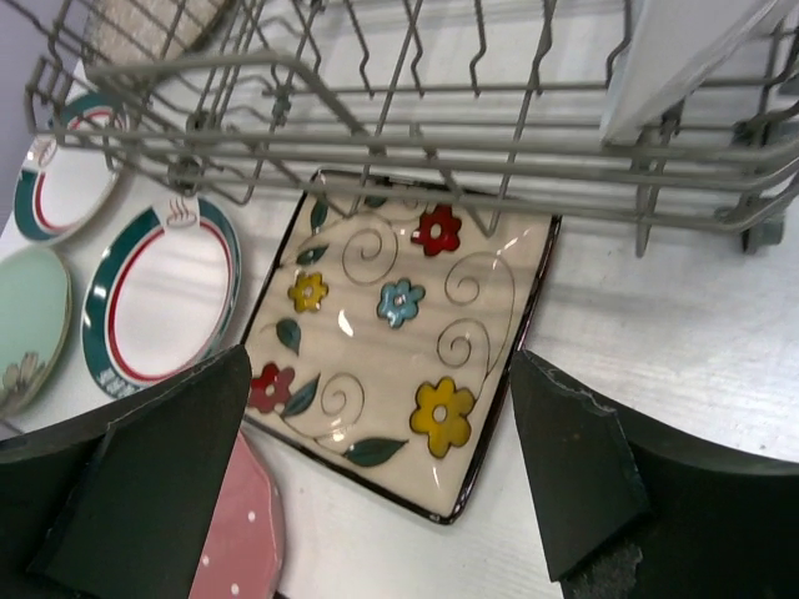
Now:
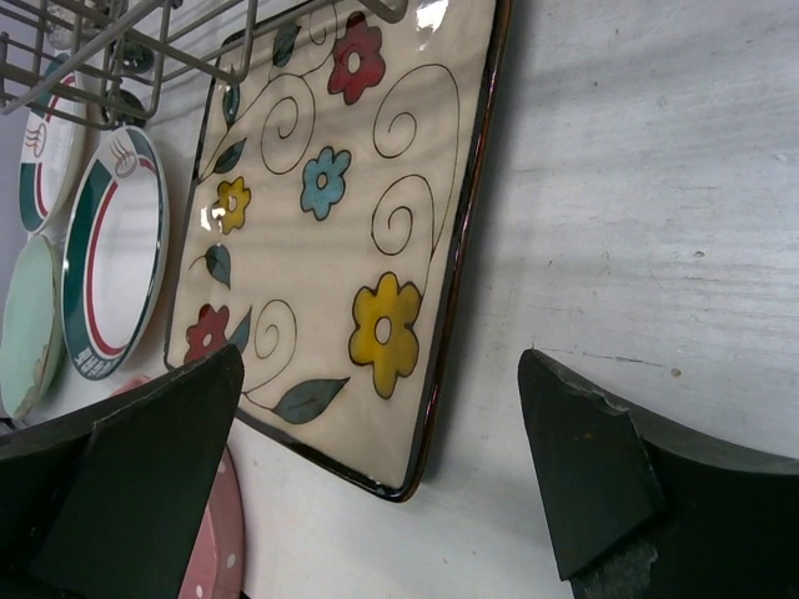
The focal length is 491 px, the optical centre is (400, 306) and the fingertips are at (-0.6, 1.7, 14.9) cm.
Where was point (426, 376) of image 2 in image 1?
[476, 449]
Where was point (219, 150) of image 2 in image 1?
[302, 247]
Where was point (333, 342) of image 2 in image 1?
[397, 414]
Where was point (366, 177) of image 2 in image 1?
[436, 310]
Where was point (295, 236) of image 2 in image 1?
[367, 332]
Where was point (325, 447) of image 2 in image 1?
[387, 485]
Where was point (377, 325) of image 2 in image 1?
[435, 409]
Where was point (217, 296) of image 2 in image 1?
[284, 358]
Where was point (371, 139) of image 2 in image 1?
[443, 286]
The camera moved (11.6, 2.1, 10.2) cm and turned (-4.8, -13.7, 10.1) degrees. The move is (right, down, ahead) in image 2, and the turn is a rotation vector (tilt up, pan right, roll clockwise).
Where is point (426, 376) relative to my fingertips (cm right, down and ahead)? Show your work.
In image 1: (476, 449)
Lens distortion: small
Without the rotation = (476, 449) rotated by (4.8, 13.7, -10.1) degrees = (622, 387)
Parallax in x = 622 − 426 = 196 px
Pixels from centre = 622 − 400 = 222 px
Depth = (focal length × move right − pixels from centre × move ahead) / parallax = (491 × 11.6 − 222 × 10.2) / 196 = (5695.6 − 2264.4) / 196 = 3431.2 / 196 = 17.5 cm
Right of the camera = (x − centre x) × depth / focal length = (426 − 400) × 17.5 / 491 = 0.9 cm
Down from the camera = (y − centre y) × depth / focal length = (376 − 306) × 17.5 / 491 = 2.5 cm
From the fingertips = (right, down, depth) − fingertips = (0.9, 2.5, 17.5) − (-0.6, 1.7, 14.9) = (1.5, 0.8, 2.6) cm
Between the fingers? no
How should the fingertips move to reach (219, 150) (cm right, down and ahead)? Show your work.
In image 1: (302, 247)
Lens distortion: small
Without the rotation = (302, 247) rotated by (4.8, 13.7, -10.1) degrees = (407, 214)
Parallax in x = 407 − 219 = 188 px
Pixels from centre = 407 − 400 = 7 px
Depth = (focal length × move right − pixels from centre × move ahead) / parallax = (491 × 11.6 − 7 × 10.2) / 188 = (5695.6 − 71.4) / 188 = 5624.2 / 188 = 29.9 cm
Right of the camera = (x − centre x) × depth / focal length = (219 − 400) × 29.9 / 491 = -11.0 cm
Down from the camera = (y − centre y) × depth / focal length = (150 − 306) × 29.9 / 491 = -9.5 cm
From the fingertips = (right, down, depth) − fingertips = (-11.0, -9.5, 29.9) − (-0.6, 1.7, 14.9) = (-10.4, -11.2, 15.0) cm
Between the fingers? no
